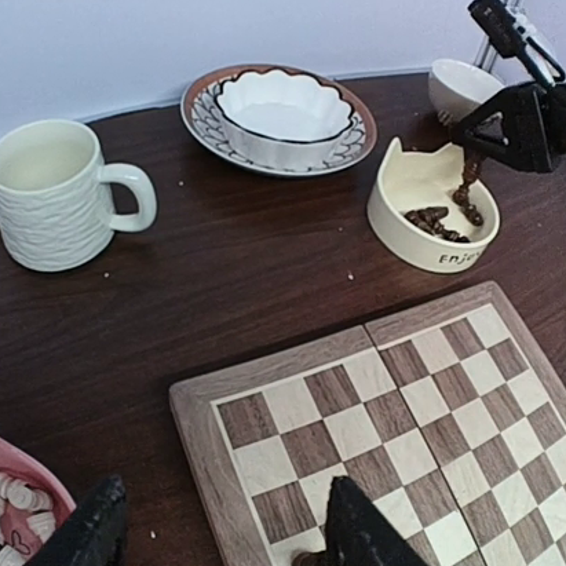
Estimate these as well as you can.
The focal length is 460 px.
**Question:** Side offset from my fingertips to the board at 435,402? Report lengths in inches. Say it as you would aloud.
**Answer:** six inches right

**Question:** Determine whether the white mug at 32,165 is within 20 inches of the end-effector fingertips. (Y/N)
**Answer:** Y

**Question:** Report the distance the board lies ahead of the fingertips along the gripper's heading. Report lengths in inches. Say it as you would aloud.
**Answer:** six inches

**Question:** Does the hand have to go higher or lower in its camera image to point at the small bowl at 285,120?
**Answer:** up

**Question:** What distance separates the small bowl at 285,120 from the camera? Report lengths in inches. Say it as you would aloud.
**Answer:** nineteen inches

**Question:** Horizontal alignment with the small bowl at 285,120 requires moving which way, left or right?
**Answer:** right

